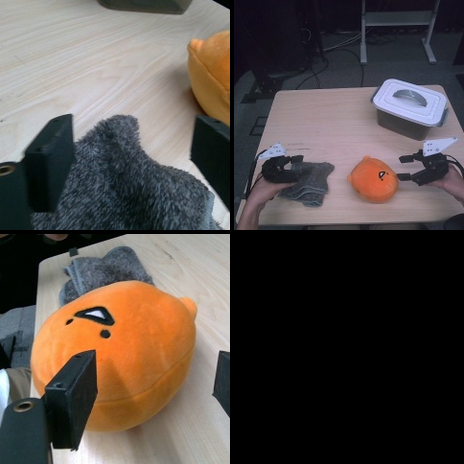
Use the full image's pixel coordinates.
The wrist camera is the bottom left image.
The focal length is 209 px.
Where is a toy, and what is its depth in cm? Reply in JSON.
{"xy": [124, 344], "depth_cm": 12.9}
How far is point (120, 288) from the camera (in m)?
0.155
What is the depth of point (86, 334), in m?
0.130
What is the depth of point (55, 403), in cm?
6.7
